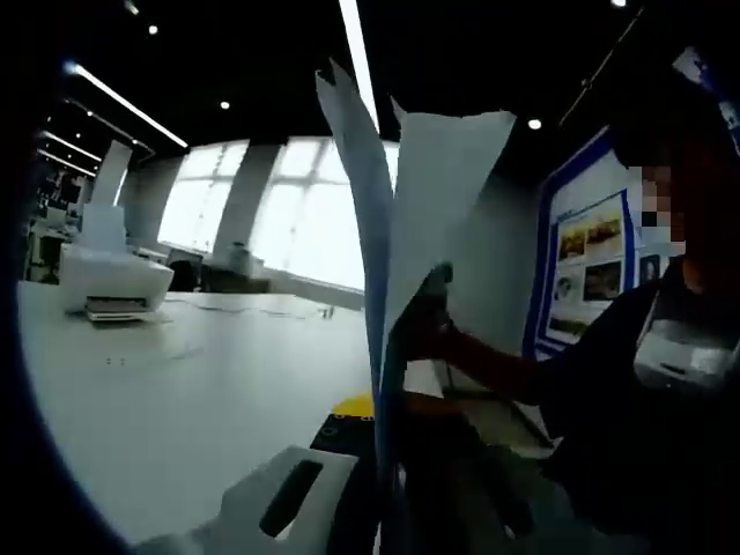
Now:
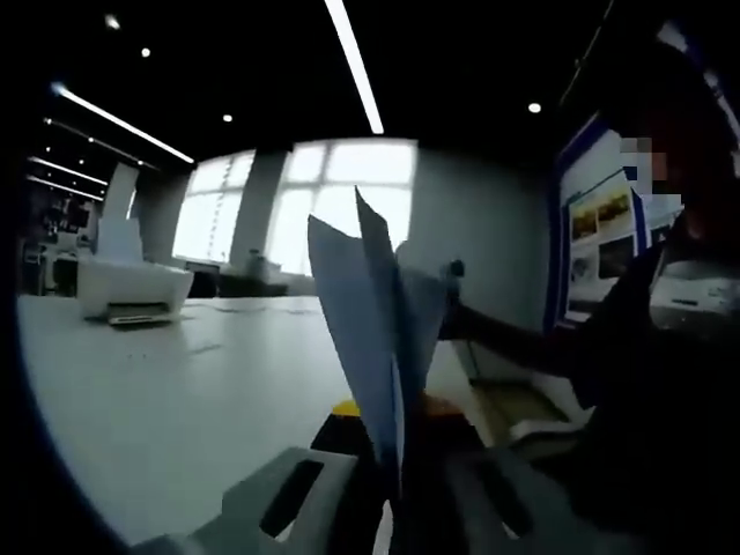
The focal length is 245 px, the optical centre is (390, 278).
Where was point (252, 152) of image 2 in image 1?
[246, 141]
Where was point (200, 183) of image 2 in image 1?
[191, 168]
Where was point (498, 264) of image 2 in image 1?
[483, 275]
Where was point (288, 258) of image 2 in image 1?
[272, 254]
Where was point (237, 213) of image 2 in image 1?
[225, 203]
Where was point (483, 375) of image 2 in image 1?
[458, 387]
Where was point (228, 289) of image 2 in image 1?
[209, 281]
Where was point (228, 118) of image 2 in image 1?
[225, 105]
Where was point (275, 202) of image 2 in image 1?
[264, 195]
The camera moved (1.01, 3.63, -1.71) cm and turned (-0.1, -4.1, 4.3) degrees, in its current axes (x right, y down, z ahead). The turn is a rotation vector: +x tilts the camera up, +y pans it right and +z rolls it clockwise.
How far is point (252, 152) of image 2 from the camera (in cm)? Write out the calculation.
In image 1: (246, 141)
Lens distortion: too large to triangulate
Estimated depth ≈ 291.7 cm
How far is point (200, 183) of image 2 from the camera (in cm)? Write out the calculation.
In image 1: (191, 168)
Lens distortion: too large to triangulate
Estimated depth ≈ 307.1 cm
